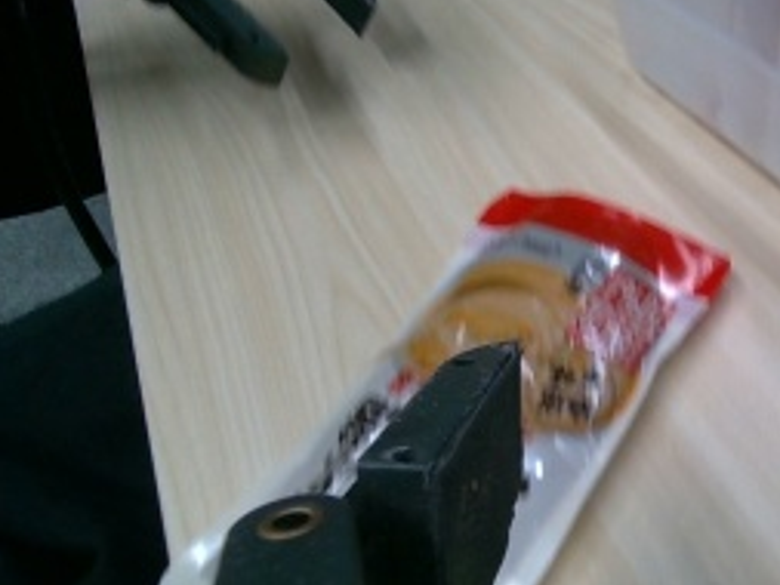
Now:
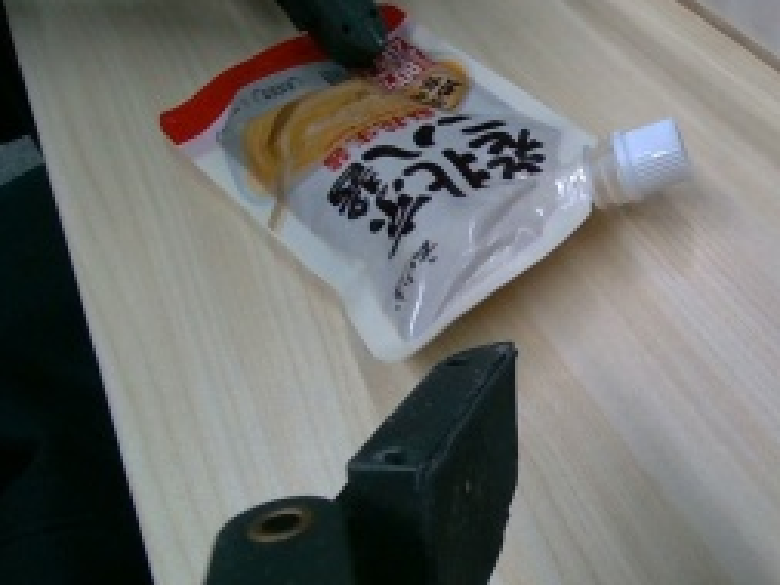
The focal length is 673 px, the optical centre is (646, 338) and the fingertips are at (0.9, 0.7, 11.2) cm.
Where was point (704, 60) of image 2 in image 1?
[740, 200]
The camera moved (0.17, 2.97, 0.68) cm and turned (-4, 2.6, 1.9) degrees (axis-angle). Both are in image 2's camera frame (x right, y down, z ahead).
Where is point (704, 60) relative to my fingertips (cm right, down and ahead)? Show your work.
In image 1: (740, 200)
Lens distortion: small
Without the rotation = (740, 200) rotated by (4, -2.6, -1.9) degrees = (705, 149)
Shift in y = 149 − 60 = 89 px
Pixels from centre = 149 − 338 = -189 px
Depth = (focal length × move down − pixels from centre × move ahead) ÷ shift = (673 × 2.97 − (-189) × 0.68) ÷ 89 = (1998.81 − (-128.52)) ÷ 89 = 2127.33 ÷ 89 = 23.9 cm
Right of the camera = (x − centre x) × depth ÷ focal length = (704 − 646) × 23.9 ÷ 673 = 2.1 cm
Down from the camera = (y − centre y) × depth ÷ focal length = (60 − 338) × 23.9 ÷ 673 = -9.9 cm
Offset = (right, down, depth) − fingertips = (2.1, -9.9, 23.9) − (0.9, 0.7, 11.2) = (1.2, -10.6, 12.7) cm
Would the fingertips close on that exact spot? no
